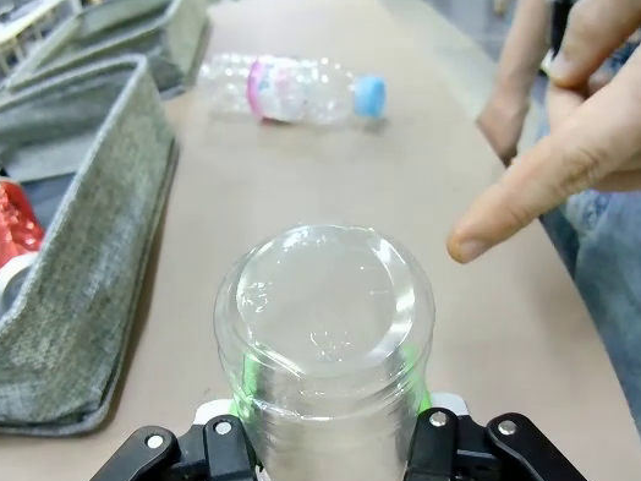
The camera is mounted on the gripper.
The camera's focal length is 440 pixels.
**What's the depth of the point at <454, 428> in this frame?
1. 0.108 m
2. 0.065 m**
1

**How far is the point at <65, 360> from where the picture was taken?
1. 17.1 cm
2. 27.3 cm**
1

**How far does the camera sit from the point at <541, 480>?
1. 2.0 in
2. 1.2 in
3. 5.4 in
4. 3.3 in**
4

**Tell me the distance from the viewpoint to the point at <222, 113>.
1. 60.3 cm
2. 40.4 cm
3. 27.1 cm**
2

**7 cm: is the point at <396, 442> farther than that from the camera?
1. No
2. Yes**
2

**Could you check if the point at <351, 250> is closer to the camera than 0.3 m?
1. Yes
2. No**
1

